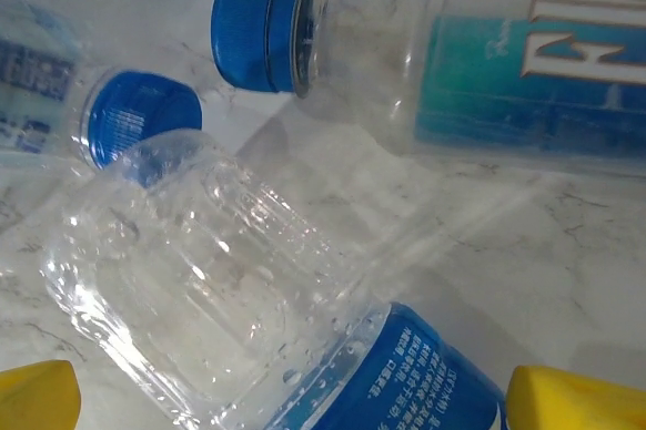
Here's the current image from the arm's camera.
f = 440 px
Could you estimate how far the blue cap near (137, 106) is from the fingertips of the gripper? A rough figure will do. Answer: 8 cm
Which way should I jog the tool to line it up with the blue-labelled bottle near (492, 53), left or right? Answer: right
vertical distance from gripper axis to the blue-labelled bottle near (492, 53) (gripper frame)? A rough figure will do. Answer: up by 7 cm
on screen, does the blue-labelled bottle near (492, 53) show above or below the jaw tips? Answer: above
